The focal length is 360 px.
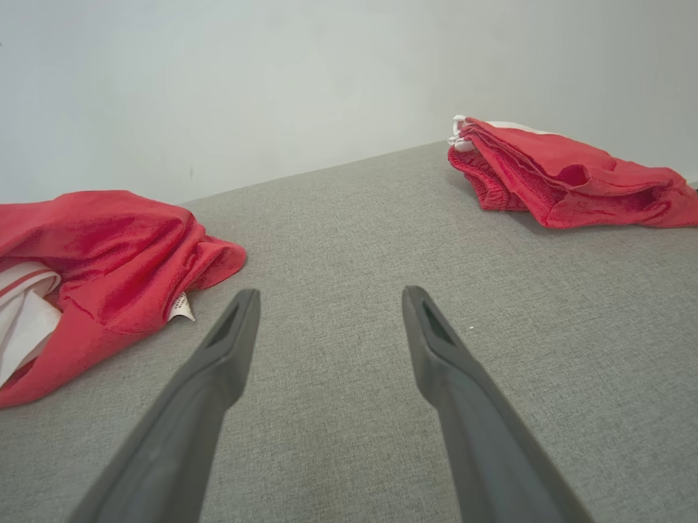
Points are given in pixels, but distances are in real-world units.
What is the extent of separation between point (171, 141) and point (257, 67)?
18.6cm

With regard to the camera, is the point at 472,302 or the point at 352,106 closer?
the point at 472,302

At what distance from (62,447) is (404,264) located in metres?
0.241

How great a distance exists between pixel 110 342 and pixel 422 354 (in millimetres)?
216

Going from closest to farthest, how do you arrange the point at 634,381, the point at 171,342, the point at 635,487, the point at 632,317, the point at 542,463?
the point at 542,463 < the point at 635,487 < the point at 634,381 < the point at 632,317 < the point at 171,342

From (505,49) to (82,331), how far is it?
2.359 ft

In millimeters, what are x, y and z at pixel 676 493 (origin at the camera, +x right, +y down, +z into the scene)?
(134, 94, 131)

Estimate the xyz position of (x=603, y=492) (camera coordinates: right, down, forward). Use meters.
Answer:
(0.106, 0.095, 0.136)

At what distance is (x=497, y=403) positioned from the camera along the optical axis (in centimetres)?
6.8

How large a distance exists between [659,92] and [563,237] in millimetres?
703

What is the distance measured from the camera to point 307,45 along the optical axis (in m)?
0.571

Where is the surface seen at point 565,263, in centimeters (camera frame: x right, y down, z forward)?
(14.8, 0.1, 24.2)

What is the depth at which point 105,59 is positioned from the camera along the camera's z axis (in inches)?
20.84

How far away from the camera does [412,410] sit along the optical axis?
174 millimetres

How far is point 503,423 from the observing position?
0.064m

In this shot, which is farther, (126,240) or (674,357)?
(126,240)

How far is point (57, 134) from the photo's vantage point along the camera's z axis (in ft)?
1.837

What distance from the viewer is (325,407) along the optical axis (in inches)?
7.18

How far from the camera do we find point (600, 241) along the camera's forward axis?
0.839 feet

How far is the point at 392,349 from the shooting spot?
0.671ft

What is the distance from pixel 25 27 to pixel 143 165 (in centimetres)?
23.5

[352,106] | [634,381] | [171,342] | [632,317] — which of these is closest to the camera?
[634,381]

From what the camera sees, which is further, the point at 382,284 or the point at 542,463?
the point at 382,284
